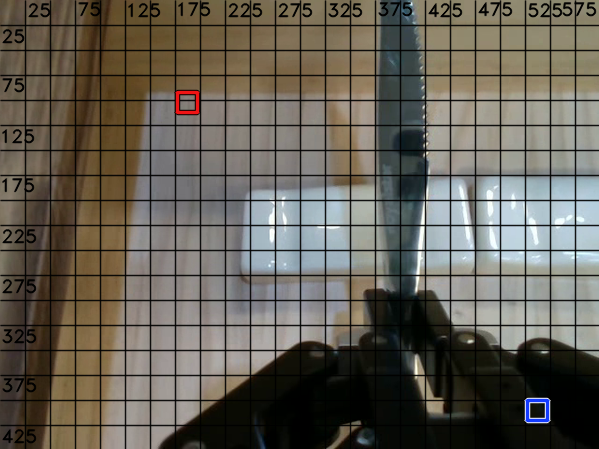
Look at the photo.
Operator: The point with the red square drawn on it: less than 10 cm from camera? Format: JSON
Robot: {"answer": false}
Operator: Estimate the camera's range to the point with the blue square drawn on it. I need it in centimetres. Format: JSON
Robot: {"answer_cm": 10.0}
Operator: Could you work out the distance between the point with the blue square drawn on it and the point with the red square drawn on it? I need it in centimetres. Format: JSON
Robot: {"answer_cm": 25.0}
